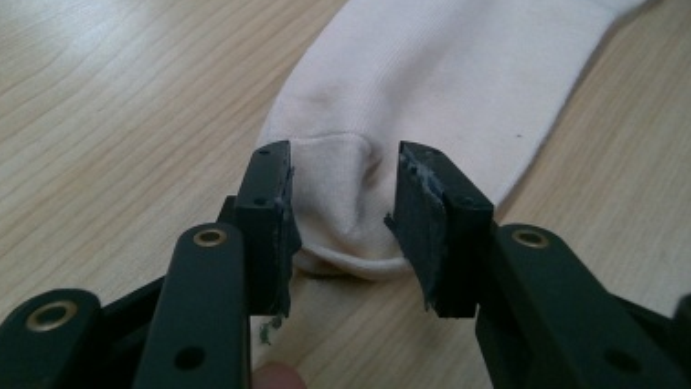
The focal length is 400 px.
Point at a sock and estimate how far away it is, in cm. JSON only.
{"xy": [441, 64], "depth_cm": 12.8}
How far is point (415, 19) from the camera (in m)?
0.136
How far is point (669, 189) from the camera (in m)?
0.119
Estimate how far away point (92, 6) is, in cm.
15.9
